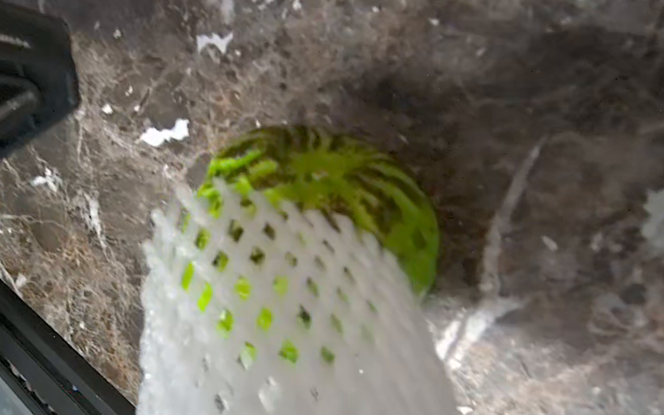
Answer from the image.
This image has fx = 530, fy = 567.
> What depth would a depth sensor at the camera report for the point at (601, 120), in centimeters? Round it.
18
> Depth reading at the point at (465, 177), in centimeters? Round it.
19
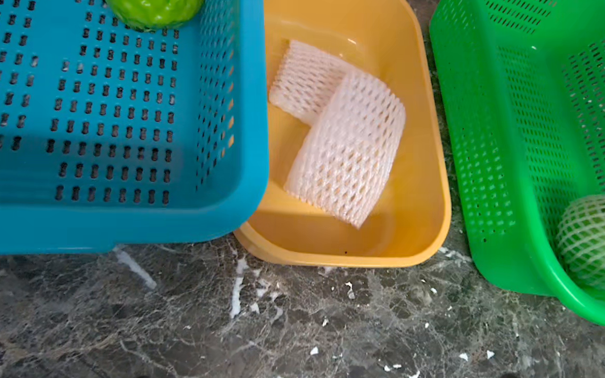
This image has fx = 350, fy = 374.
> What depth would a depth sensor at the camera report for the point at (114, 186), in centimeters? Round it.
24
> Depth reading at the point at (240, 6), in centimeters? Round it.
20
